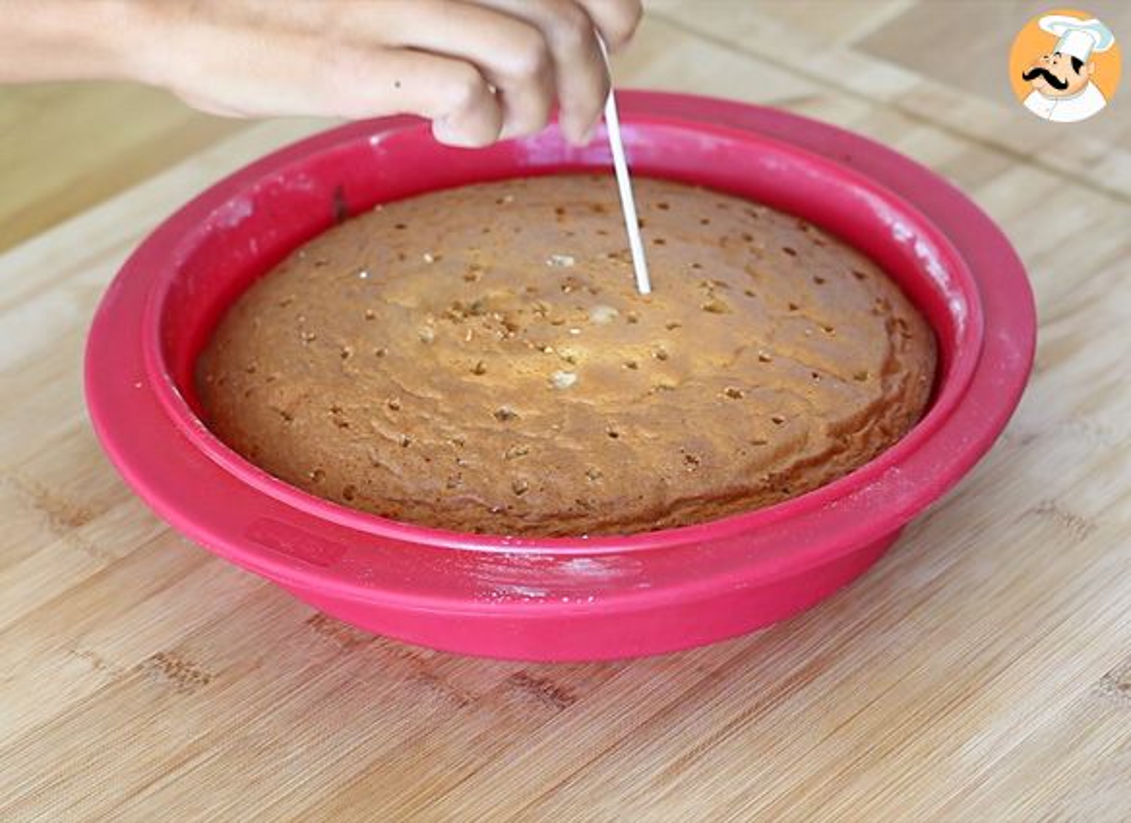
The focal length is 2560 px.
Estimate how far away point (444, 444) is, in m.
0.77
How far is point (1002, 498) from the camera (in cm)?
80.3
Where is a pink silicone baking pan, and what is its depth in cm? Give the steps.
Pixel: (558, 572)
Edge pixels: (93, 417), (1031, 363)
Size in the image = √((1031 - 93)² + (417 - 363)²) = 940 px
Physical size ≈ 27.7 cm
Depth = focal length × physical size / size in the image = 2560 × 27.7 / 940 = 75.4 cm
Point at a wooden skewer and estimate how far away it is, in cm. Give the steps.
Pixel: (626, 190)
Edge pixels: (601, 43), (645, 293)
Size in the image = √((645 - 601)² + (293 - 43)²) = 254 px
Physical size ≈ 8.1 cm
Depth = focal length × physical size / size in the image = 2560 × 8.1 / 254 = 81.6 cm
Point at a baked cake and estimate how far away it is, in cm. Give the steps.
Pixel: (564, 363)
Edge pixels: (198, 368), (930, 351)
Size in the image = √((930 - 198)² + (368 - 351)²) = 732 px
Physical size ≈ 22.8 cm
Depth = focal length × physical size / size in the image = 2560 × 22.8 / 732 = 79.7 cm
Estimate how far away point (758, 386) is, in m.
0.78
